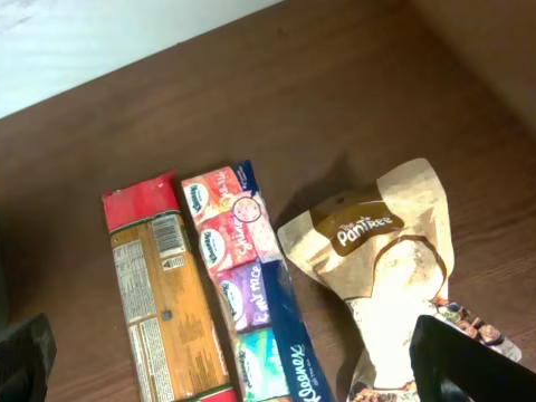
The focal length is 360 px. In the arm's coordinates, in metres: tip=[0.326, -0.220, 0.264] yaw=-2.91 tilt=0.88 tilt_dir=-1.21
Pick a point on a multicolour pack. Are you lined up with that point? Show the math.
Multicolour pack: pixel (277, 363)
Where the gripper would land if it went straight down: (274, 357)
Error right in the image: about 0.002 m
Error up in the image: about -0.005 m
Image right, in the arm's axes = (cos(yaw), sin(yaw)) = (cos(-2.91), sin(-2.91)) = (-0.973, -0.230)
Image up, in the arm's axes = (-sin(yaw), cos(yaw)) = (0.230, -0.973)
Move = error right * image right + error up * image up = 0.002 * (-0.973, -0.230) + (-0.005) * (0.230, -0.973) = (-0.003, 0.004) m
New position = tip + move = (0.326, -0.220) + (-0.003, 0.004) = (0.323, -0.216) m
Length of the move = sqrt((-0.003)^2 + 0.004^2) = 0.005 m
Lined up (within 0.02 m)? 0.005 < 0.02, so yes
